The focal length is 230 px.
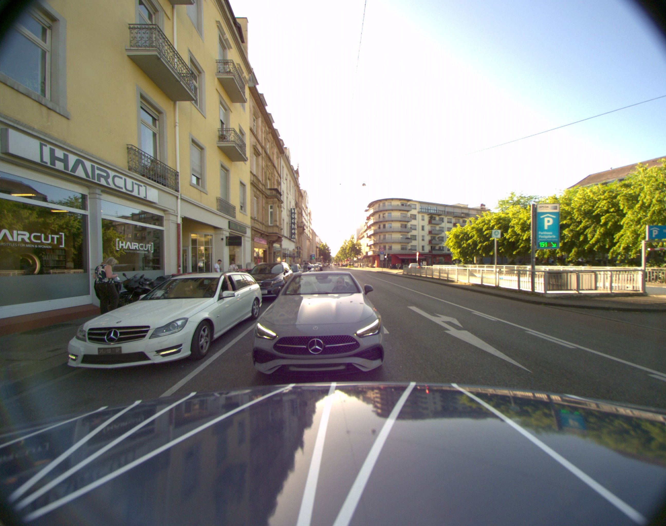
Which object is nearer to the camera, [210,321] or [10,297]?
[210,321]

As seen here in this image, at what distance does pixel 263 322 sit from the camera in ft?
11.3

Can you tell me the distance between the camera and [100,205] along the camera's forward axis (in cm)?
696

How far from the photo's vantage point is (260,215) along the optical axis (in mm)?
21584

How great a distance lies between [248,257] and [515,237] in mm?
26506

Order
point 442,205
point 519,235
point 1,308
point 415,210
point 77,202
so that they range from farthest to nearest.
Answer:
point 442,205 → point 415,210 → point 519,235 → point 77,202 → point 1,308

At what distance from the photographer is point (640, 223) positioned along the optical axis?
1365cm

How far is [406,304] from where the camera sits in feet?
29.7

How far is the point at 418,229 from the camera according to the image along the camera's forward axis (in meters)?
63.8

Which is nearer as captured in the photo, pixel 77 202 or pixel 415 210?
pixel 77 202

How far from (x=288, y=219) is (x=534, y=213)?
29883 millimetres

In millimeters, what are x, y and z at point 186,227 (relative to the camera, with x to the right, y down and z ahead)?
(-8396, -2177, 13297)

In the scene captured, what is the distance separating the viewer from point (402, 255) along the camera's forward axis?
60.2 meters

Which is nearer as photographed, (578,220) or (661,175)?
(661,175)

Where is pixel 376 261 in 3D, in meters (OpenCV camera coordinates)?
(11.82, -1.20, 65.25)

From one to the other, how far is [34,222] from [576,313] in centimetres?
2026

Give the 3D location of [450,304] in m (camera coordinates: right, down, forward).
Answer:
(4.57, 1.53, 9.19)

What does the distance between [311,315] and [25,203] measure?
7282 millimetres

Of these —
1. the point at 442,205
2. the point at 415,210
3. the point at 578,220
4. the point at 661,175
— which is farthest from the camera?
the point at 442,205

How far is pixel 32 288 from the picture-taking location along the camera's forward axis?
5.41m

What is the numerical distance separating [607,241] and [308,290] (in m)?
23.2

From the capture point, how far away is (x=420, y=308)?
27.4ft

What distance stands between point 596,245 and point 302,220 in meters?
44.3
